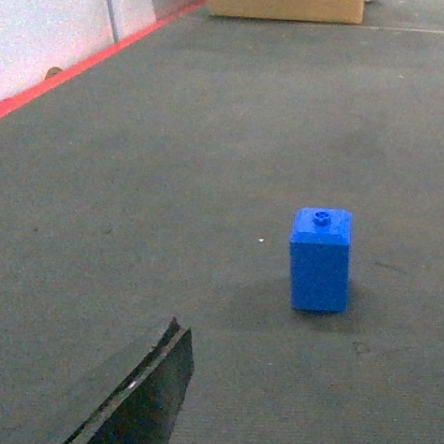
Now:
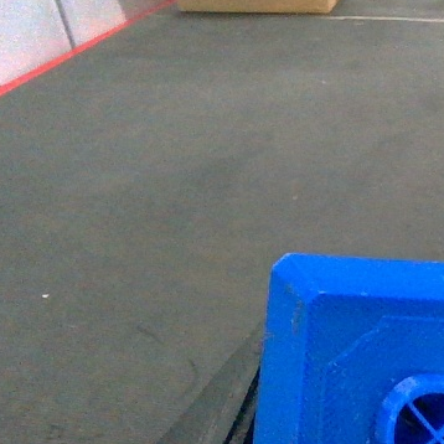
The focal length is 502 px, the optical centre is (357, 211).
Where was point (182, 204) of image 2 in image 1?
[342, 167]
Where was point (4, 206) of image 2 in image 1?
[157, 168]
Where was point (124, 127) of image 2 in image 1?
[230, 106]
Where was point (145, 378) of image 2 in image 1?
[421, 301]
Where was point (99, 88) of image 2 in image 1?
[176, 74]
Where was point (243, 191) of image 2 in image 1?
[393, 158]
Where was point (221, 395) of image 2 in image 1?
on the gripper
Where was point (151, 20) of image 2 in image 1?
[185, 21]
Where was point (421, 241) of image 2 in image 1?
out of view
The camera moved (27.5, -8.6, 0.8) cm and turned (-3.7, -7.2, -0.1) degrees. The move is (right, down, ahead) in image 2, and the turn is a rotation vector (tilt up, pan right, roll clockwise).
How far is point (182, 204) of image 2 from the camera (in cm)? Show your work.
In image 1: (342, 167)
Lens distortion: small
Without the rotation = (342, 167) rotated by (3.7, 7.2, 0.1) degrees = (405, 134)
Shift in x = 405 - 182 = 223 px
Pixels from centre = 405 - 357 = 48 px
Depth = (focal length · move right - pixels from centre · move ahead) / shift = (502 · 27.5 - 48 · 0.8) / 223 = (13805 - 38.4) / 223 = 13766.6 / 223 = 61.7 cm
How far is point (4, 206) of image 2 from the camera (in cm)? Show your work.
In image 1: (157, 168)
Lens distortion: small
Without the rotation = (157, 168) rotated by (3.7, 7.2, 0.1) degrees = (226, 137)
Shift in x = 226 - 4 = 222 px
Pixels from centre = 226 - 357 = -131 px
Depth = (focal length · move right - pixels from centre · move ahead) / shift = (502 · 27.5 - (-131) · 0.8) / 222 = (13805 - (-104.8)) / 222 = 13909.8 / 222 = 62.7 cm
